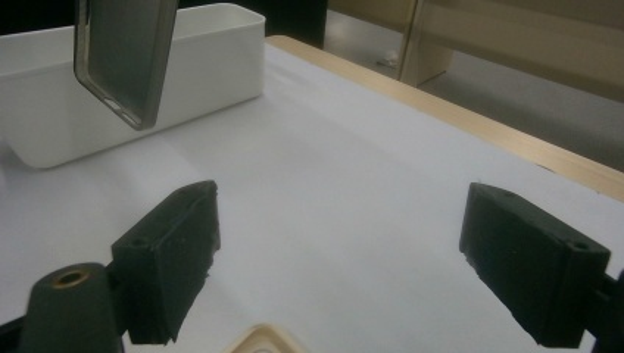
How far is the point at (249, 215) from me, looking through this camera?
0.267 m
How far is the point at (539, 33) from me, looking through this camera?
1.316 m
How far is the point at (534, 63) from me, looking through this camera?
1.378 m
